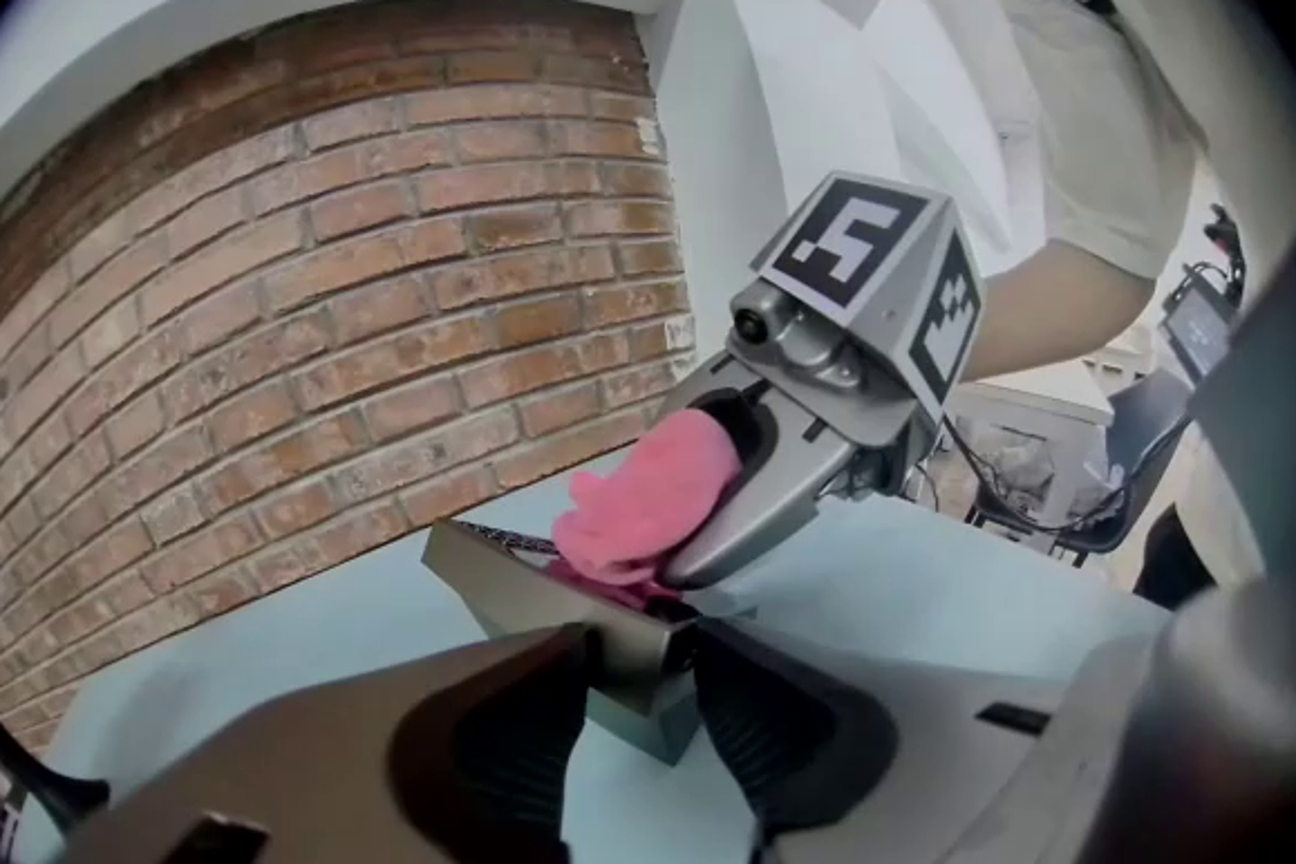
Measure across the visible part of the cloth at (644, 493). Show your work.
Real span: about 4.0 cm
Opposite edges: (617, 468), (691, 536)
Apparent span = sqrt((691 - 617)^2 + (536 - 468)^2) = 100 px
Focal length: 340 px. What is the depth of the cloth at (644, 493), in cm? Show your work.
Depth = focal length * real span / apparent span = 340 * 4.0 / 100 = 13.6 cm
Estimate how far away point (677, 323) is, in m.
0.487
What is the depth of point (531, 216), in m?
0.347
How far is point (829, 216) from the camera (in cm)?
10.5
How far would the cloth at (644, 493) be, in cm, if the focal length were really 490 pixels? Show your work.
Depth = focal length * real span / apparent span = 490 * 4.0 / 100 = 19.6 cm
